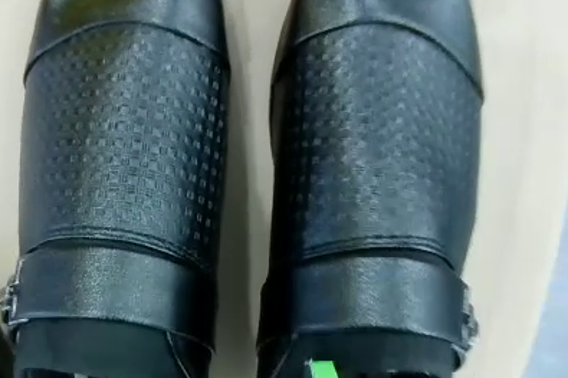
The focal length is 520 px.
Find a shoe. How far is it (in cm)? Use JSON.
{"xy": [378, 79], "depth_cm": 16.3}
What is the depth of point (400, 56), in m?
0.163
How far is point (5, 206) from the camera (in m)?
0.239
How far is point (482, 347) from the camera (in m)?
0.249
